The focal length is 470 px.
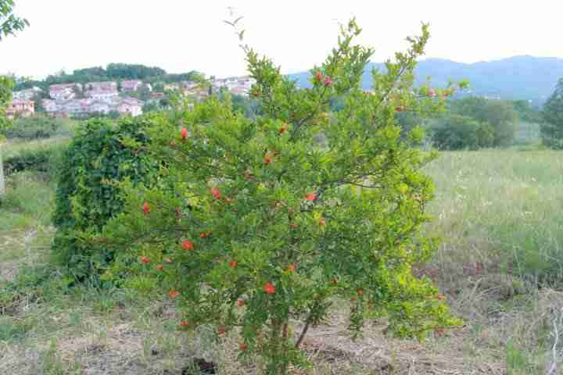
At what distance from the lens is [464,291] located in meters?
3.69

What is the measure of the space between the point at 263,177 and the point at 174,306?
2.29 m

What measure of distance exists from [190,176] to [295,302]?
676 millimetres

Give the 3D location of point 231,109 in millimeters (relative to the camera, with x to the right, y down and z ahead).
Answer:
(-228, -357, 2170)

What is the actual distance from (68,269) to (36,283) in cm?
30

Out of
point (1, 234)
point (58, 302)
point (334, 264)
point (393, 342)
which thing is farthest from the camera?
point (1, 234)

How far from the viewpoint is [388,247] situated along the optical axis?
190cm

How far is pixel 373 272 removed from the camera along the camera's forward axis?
1.90 m

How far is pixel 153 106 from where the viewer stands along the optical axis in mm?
2744

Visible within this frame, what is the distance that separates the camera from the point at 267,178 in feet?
5.72

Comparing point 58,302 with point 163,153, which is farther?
point 58,302

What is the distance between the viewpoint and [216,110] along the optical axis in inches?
75.1

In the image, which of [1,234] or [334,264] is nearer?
[334,264]

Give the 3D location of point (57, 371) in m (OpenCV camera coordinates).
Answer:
(-1.33, 1.09, 2.80)

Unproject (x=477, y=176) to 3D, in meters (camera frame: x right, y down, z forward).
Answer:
(3.05, -0.16, 7.37)

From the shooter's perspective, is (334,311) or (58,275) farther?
(58,275)

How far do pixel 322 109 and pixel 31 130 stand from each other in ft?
56.2

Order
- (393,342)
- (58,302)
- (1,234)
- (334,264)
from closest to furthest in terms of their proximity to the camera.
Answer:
(334,264), (393,342), (58,302), (1,234)

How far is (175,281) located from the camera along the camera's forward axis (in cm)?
198

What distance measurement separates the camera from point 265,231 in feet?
6.04

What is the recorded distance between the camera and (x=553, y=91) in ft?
115

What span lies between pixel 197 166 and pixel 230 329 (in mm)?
776

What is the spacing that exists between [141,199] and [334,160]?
31.4 inches
